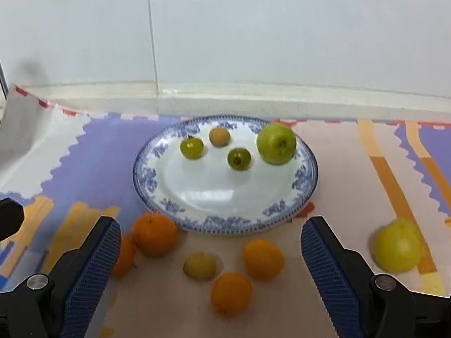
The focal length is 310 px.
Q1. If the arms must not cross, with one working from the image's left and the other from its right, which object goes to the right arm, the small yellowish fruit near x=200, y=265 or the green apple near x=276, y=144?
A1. the green apple

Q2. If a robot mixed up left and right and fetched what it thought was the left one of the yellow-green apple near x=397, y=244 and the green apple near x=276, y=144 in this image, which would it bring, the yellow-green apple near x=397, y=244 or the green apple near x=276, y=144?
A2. the yellow-green apple

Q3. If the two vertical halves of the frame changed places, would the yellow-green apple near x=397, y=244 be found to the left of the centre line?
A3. yes

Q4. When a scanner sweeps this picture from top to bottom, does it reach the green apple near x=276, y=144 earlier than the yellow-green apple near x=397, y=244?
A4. yes

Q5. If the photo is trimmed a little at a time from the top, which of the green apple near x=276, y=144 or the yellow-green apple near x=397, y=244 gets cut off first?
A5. the green apple

